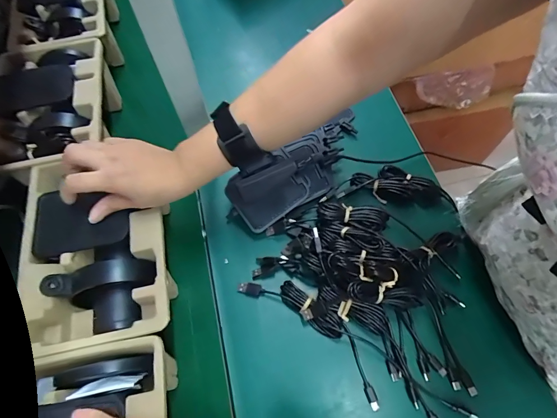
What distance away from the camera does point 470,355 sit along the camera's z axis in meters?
0.40

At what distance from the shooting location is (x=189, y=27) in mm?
594

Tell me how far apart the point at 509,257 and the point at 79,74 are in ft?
1.91

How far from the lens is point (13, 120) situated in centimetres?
44.9

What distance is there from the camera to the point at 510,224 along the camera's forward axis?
1.102 ft

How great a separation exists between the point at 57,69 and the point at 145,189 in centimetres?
29.3

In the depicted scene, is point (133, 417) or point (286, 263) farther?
point (286, 263)

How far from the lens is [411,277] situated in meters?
0.40

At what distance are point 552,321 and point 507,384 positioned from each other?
0.12 metres

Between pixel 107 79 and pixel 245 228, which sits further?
pixel 107 79

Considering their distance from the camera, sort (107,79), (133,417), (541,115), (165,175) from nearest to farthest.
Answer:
(541,115) < (133,417) < (165,175) < (107,79)

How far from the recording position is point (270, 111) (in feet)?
1.03

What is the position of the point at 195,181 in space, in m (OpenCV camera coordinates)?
(-0.088, -0.029, 0.359)

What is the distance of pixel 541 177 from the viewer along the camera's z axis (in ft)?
0.67

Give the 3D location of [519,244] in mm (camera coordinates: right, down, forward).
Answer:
(224, 33, 316)

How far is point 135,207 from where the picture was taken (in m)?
0.37

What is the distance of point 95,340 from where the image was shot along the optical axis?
322 millimetres

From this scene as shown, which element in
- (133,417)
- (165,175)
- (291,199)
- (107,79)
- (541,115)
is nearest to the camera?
(541,115)

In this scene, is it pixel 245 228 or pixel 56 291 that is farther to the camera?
pixel 245 228

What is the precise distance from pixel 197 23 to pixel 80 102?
0.27 m

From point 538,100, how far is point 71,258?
1.367 feet

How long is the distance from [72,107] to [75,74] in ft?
0.23

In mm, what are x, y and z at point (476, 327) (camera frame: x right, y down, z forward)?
(240, 144, 413)
